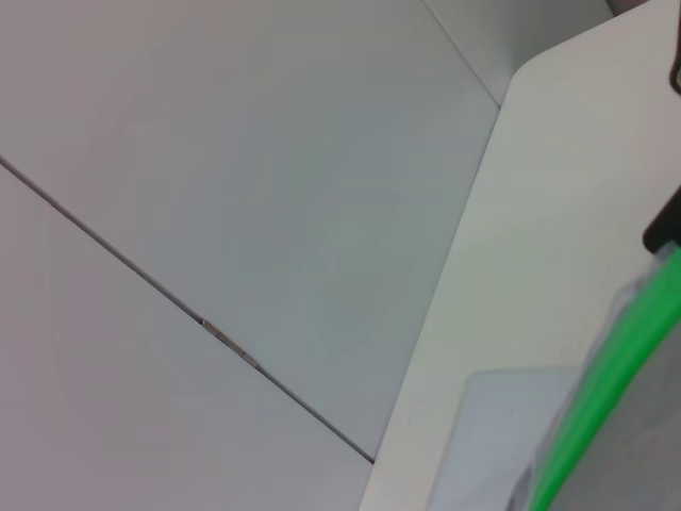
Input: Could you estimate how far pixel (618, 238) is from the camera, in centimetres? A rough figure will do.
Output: It's 42cm away.
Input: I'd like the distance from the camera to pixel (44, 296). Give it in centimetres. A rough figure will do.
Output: Its depth is about 32cm.
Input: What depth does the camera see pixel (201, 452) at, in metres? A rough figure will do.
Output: Maybe 0.36m.
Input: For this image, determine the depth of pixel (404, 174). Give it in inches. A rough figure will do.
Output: I'd say 21in.
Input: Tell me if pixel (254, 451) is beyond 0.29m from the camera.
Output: Yes.
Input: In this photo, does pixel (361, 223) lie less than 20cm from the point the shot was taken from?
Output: No.
